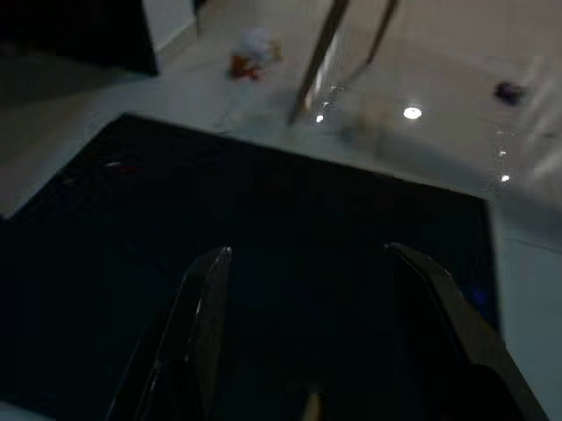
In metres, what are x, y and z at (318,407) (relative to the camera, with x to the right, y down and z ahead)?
(0.071, 0.390, 0.694)

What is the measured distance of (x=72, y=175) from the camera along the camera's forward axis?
3.321 ft

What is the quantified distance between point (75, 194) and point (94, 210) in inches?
3.50

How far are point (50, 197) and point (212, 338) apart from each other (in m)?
1.068

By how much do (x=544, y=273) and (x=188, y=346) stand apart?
1088 millimetres

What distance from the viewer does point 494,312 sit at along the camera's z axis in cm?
82.7

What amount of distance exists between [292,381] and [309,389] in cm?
3.7

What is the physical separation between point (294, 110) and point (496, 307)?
2.712 feet

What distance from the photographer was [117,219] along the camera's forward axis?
92.8 centimetres

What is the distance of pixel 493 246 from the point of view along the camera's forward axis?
3.094 ft

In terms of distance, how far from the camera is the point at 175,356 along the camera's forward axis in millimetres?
68

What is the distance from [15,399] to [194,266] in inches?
32.68

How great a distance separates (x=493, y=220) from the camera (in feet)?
3.282

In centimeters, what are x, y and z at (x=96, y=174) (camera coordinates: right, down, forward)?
(-53.4, -9.6, 102.2)

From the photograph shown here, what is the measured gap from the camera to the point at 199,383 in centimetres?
7.3

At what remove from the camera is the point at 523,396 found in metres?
0.060

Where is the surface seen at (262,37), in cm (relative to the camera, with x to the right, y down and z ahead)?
(-7.8, -69.6, 145.3)

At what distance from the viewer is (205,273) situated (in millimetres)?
88
